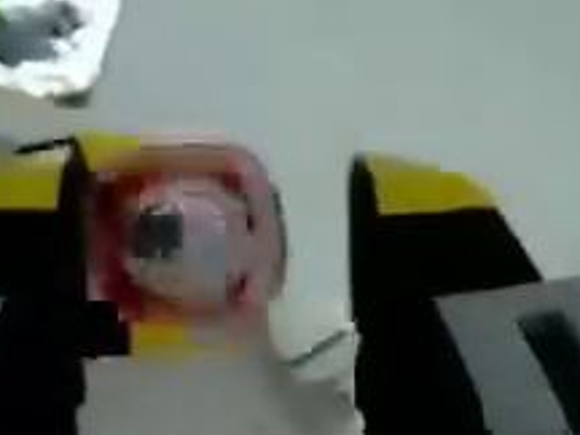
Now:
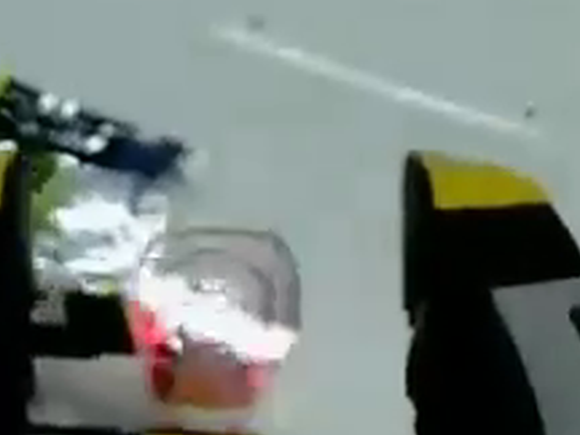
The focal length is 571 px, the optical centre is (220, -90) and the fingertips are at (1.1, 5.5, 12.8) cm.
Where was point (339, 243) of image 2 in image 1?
[294, 23]
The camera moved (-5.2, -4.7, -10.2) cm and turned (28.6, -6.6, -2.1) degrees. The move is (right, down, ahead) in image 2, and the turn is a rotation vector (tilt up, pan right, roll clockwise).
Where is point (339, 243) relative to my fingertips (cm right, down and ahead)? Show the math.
Match in image 1: (294, 23)
Lens distortion: too large to triangulate
Estimated depth ≈ 29.2 cm
Right of the camera ≈ 7.1 cm
Down from the camera ≈ 19.7 cm
From the fingertips = (right, down, depth) − fingertips = (7.1, 19.7, 29.2) − (1.1, 5.5, 12.8) = (6.0, 14.2, 16.4) cm
Between the fingers? no
